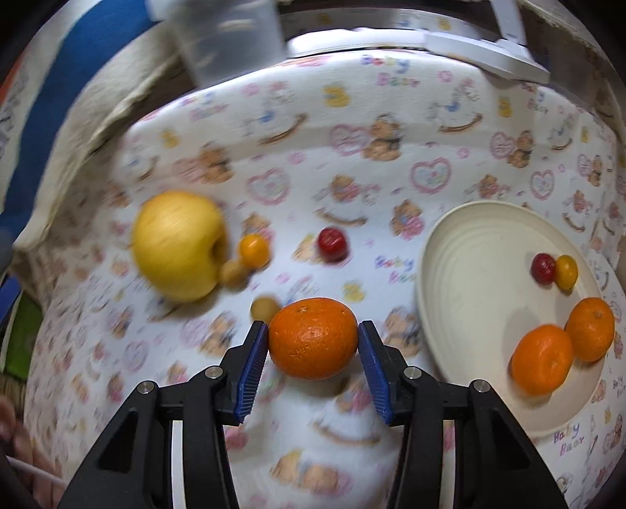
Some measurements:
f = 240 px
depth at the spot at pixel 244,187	7.4 inches
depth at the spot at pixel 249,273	7.7 inches
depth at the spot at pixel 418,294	5.2 inches
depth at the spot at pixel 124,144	5.7 inches
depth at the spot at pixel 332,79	4.7 inches
